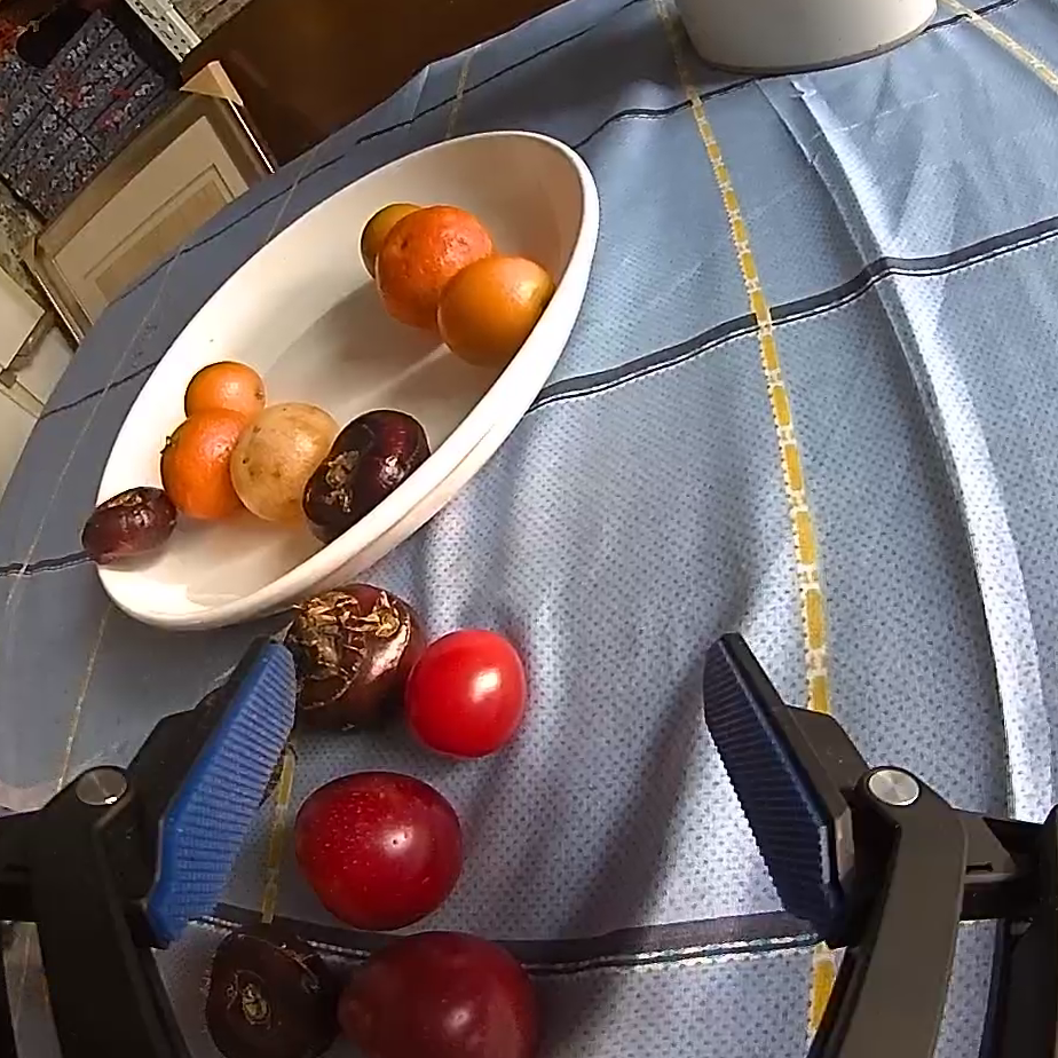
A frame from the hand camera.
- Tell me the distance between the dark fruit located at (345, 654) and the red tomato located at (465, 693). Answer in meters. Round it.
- About 0.04 meters, straight-line.
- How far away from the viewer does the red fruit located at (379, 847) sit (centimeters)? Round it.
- Estimated at 13 centimeters.
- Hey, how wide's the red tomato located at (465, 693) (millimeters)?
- It measures about 29 millimeters.
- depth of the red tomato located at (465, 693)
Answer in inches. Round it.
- 6 inches, roughly.
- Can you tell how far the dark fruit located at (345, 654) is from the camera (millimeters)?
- 180 millimeters from the camera.
